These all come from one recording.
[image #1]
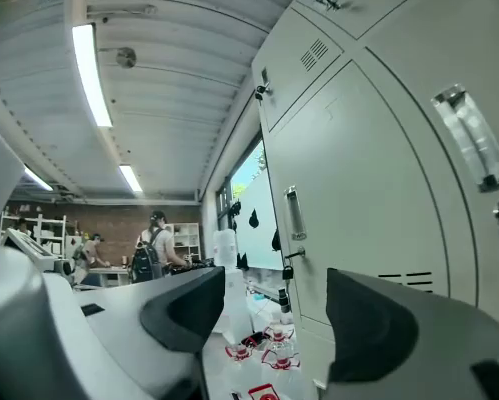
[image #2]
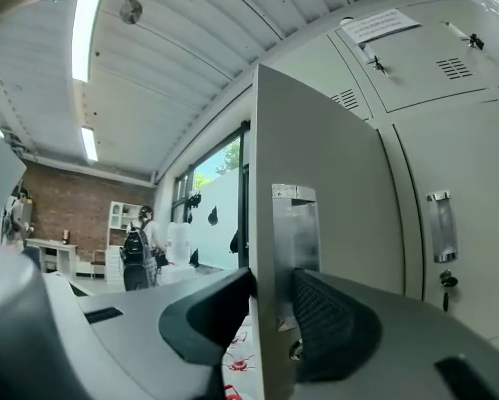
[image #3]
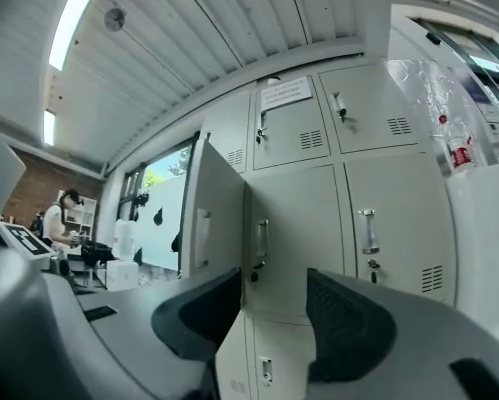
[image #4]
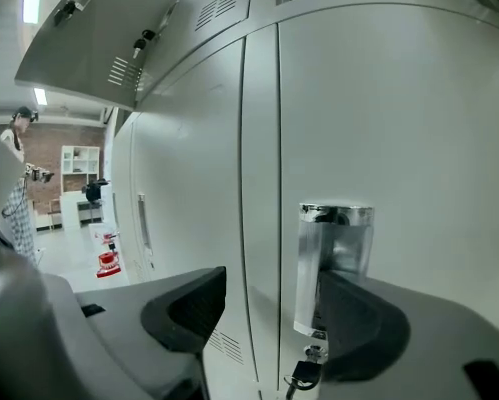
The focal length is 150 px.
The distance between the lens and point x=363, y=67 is 5 centimeters.
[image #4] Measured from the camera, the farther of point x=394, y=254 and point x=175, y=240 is point x=175, y=240.
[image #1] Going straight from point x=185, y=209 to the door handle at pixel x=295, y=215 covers 436 centimeters.
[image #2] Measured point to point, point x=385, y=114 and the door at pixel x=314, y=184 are 27 centimeters apart.
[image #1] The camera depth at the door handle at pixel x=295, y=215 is 29 centimeters.
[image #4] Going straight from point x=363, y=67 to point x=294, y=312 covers 17 centimeters.
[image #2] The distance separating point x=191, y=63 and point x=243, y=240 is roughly 196 centimeters.
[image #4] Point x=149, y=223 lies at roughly 22 centimeters from the camera.
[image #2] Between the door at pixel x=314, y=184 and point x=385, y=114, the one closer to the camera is the door at pixel x=314, y=184.
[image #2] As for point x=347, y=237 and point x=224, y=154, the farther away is point x=224, y=154.
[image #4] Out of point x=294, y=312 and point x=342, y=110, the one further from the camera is point x=294, y=312.
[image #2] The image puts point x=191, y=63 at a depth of 126 centimeters.
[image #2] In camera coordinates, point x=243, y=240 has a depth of 147 centimeters.
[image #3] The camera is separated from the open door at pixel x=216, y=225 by 34 centimeters.
